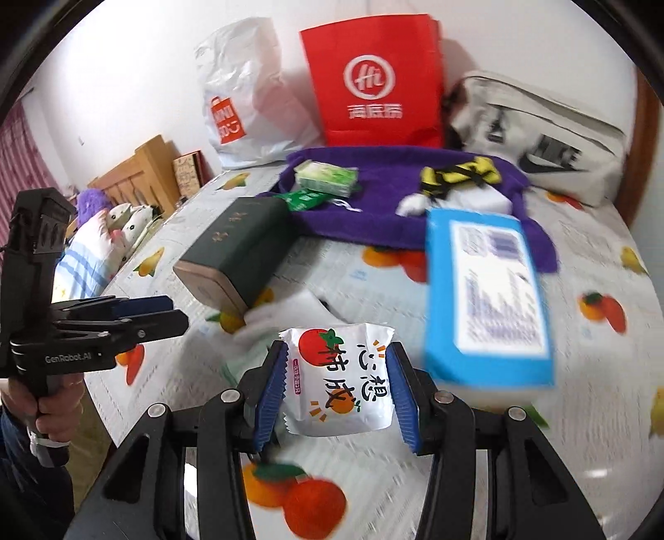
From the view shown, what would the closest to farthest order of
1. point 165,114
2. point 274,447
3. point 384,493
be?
point 384,493, point 274,447, point 165,114

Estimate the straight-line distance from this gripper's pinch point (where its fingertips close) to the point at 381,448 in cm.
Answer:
8.3

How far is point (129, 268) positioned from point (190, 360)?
28.8cm

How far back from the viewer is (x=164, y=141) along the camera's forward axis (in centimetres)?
69.8

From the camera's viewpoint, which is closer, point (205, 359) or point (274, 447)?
point (274, 447)

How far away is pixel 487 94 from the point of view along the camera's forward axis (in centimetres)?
27.1

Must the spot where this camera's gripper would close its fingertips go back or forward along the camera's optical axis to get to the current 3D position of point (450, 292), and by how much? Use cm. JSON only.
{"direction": "forward", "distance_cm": 2.3}

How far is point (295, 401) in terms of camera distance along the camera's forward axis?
106 millimetres

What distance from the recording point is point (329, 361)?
0.114 metres

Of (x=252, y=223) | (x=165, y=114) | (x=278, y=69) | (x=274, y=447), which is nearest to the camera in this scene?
(x=274, y=447)

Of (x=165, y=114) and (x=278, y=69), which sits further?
(x=165, y=114)

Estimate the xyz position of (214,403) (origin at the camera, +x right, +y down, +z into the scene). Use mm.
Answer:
(-40, 40, 69)

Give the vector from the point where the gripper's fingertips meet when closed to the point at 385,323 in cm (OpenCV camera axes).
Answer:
(4.0, -0.1, 8.4)

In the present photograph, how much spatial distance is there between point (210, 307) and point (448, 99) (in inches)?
20.13

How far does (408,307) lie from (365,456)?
130 mm

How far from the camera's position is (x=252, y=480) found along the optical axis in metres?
0.139

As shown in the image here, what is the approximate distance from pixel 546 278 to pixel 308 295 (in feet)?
0.827

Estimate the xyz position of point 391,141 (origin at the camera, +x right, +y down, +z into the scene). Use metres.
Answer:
(0.097, -0.252, 0.399)

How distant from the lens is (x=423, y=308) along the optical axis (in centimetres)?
21.5

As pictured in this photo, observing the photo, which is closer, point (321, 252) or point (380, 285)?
point (380, 285)

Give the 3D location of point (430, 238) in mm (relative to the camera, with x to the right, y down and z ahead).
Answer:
(73, -35, 189)

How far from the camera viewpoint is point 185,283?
0.779 feet

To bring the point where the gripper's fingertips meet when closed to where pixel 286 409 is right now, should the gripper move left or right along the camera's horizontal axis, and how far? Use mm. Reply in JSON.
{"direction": "left", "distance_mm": 25}

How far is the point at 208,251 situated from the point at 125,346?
0.424 ft

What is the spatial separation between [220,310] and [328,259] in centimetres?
12.7

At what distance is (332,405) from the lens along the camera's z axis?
0.103 metres

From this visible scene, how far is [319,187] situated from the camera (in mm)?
321
